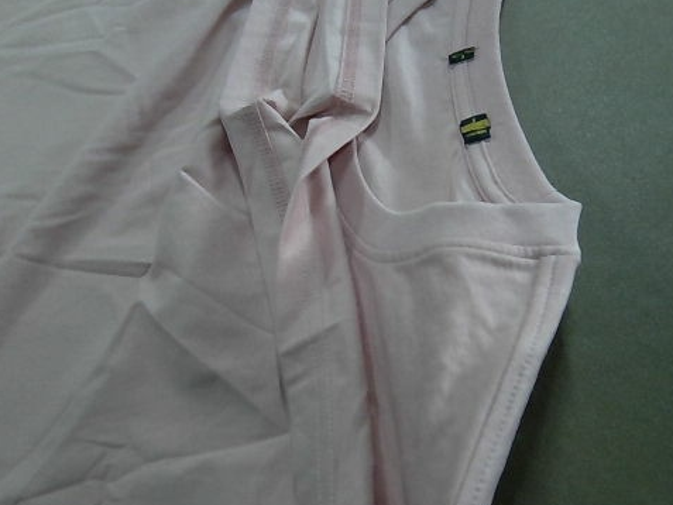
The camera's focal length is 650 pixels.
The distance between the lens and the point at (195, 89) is 13.5 in.
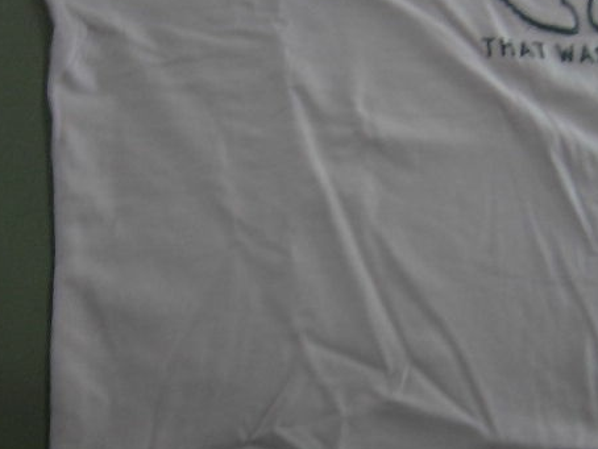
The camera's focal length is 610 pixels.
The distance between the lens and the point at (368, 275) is 10.0 in.
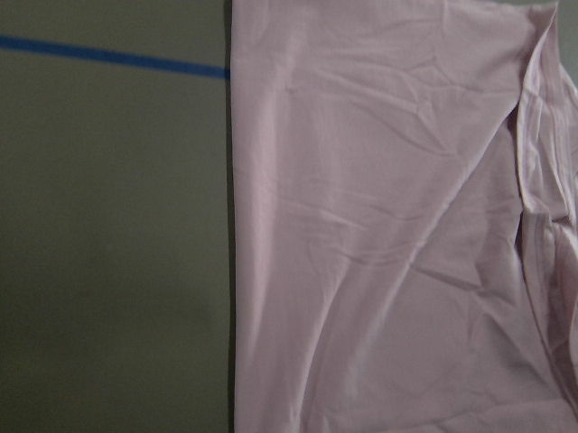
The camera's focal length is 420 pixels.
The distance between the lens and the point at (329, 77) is 13.2 in.
